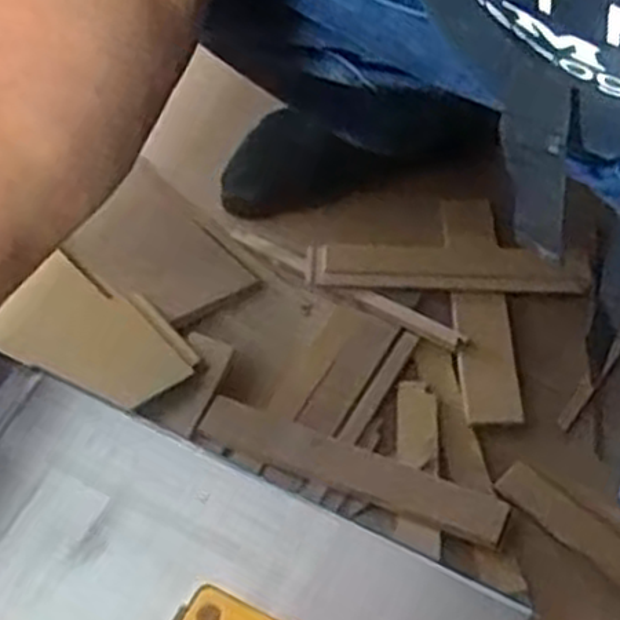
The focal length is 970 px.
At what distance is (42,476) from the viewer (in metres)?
0.358

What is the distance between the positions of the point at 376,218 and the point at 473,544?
28.1cm

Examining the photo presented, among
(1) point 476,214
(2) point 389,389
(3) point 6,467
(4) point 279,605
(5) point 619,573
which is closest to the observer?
(4) point 279,605

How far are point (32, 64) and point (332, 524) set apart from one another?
0.198 m

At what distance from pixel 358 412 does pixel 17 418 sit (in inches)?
12.69

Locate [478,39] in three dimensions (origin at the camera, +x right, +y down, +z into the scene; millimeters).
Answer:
(78, -125, 446)

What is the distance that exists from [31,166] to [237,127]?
46.1 centimetres

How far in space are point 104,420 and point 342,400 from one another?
31.5 cm

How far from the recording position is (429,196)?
778 mm

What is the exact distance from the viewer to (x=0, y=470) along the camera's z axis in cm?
36.1

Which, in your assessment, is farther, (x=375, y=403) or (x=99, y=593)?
(x=375, y=403)

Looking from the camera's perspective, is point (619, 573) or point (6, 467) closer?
point (6, 467)

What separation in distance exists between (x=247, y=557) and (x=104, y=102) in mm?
179

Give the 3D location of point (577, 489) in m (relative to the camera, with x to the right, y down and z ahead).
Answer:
(0.181, 0.121, 0.647)

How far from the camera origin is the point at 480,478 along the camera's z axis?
63.1 cm

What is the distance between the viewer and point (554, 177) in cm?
42.2

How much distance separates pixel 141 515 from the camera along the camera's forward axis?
0.346 meters

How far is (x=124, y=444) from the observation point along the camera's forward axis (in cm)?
36.2

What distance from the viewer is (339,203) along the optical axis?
0.778 m

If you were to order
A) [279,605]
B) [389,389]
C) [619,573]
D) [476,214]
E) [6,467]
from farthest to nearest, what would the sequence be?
[476,214], [389,389], [619,573], [6,467], [279,605]

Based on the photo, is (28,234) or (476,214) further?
(476,214)

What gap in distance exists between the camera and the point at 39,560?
0.341 meters

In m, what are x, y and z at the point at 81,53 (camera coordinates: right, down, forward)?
(-0.085, -0.096, 0.367)
